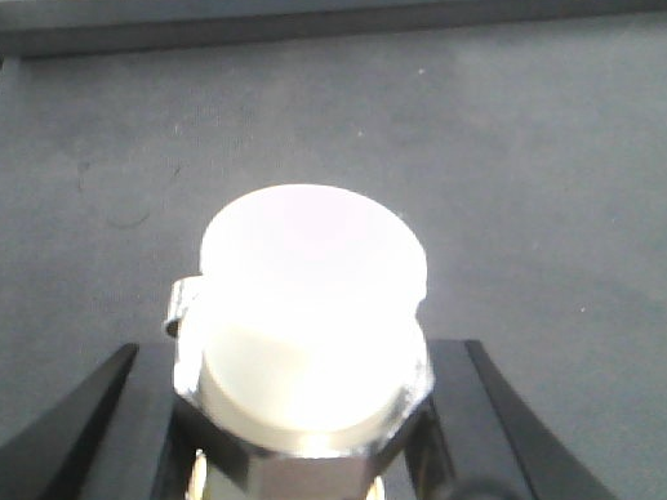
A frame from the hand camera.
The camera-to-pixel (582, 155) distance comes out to 66.2 centimeters.
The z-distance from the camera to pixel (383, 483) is 43.1 centimeters.
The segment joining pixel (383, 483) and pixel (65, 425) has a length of 37.3 centimeters.
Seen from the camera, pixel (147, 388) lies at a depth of 10.0 centimeters.
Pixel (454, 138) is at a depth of 67.4 centimeters.
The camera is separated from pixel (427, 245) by 58.3 centimeters.
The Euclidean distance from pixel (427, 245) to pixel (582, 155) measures 20.6 centimeters.
